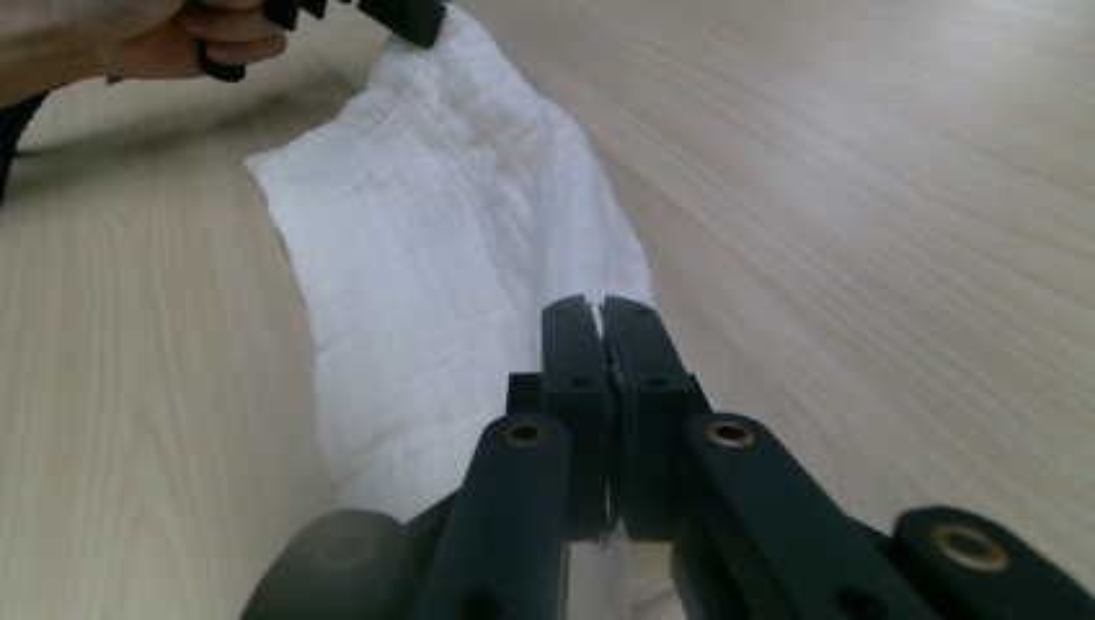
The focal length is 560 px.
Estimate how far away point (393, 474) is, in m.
0.172
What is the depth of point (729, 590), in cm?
6.3
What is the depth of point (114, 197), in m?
0.309
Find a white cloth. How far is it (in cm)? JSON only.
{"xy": [450, 220], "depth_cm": 24.1}
